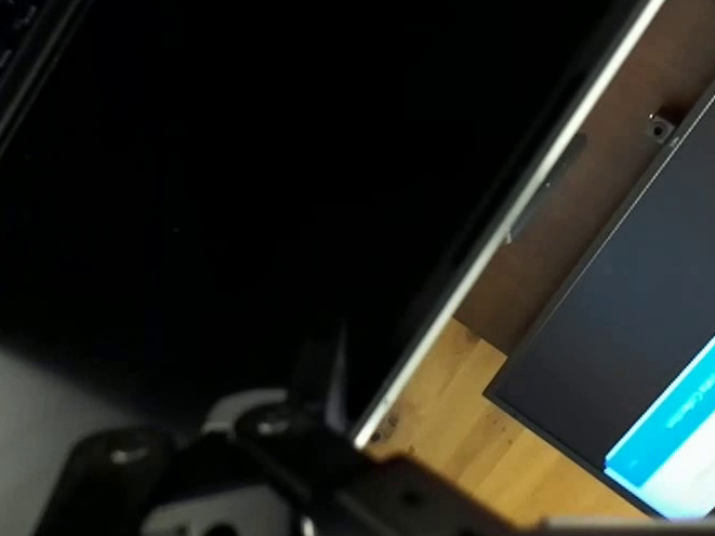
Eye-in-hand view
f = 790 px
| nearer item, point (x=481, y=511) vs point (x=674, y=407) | Point (x=481, y=511). |
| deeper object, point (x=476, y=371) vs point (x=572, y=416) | Point (x=476, y=371). |
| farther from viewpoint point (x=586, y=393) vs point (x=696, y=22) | Point (x=586, y=393). |
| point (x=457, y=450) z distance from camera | 2.33 meters. |
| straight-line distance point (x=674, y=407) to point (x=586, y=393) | 0.17 meters. |
